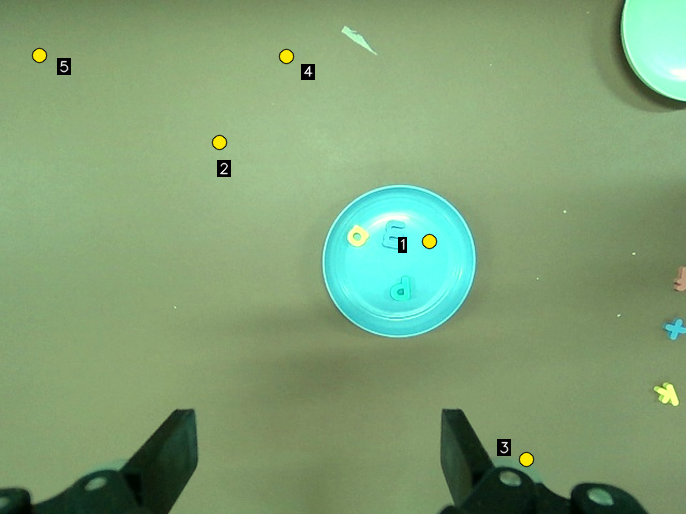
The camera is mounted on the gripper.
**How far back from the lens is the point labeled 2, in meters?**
0.538

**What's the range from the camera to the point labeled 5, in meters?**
0.523

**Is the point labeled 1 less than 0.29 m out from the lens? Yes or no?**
no

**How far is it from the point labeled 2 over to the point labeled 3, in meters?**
0.613

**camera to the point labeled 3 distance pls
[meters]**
0.591

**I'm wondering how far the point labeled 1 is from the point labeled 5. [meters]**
0.553

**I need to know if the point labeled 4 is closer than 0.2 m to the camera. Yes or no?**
no

